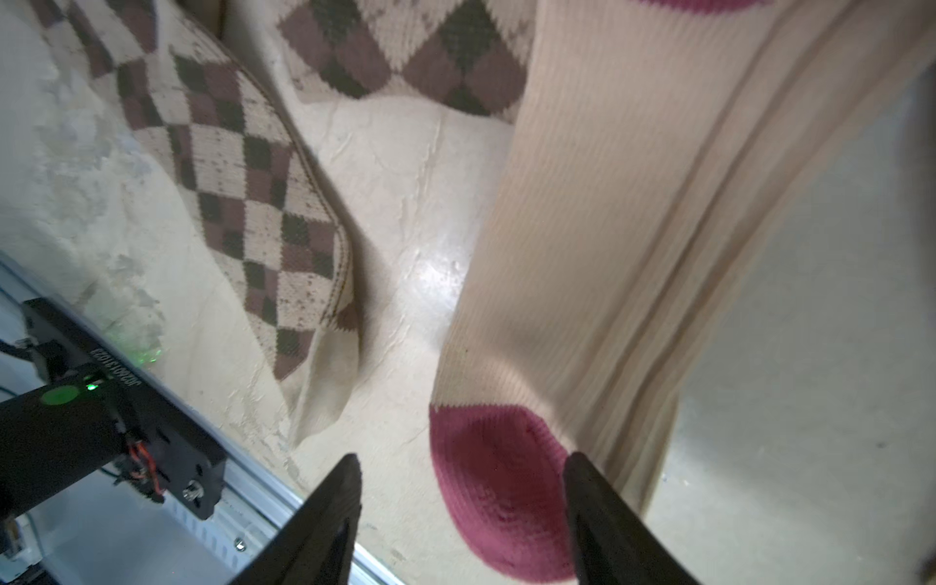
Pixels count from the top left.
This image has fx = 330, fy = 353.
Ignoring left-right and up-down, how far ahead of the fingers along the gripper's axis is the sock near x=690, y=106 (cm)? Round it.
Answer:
3 cm
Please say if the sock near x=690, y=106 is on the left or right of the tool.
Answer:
right
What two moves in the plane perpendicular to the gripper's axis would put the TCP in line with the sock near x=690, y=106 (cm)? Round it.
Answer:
right: 5 cm / up: 9 cm
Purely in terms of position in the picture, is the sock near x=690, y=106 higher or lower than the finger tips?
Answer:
higher
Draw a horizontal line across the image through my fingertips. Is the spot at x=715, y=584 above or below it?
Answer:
below
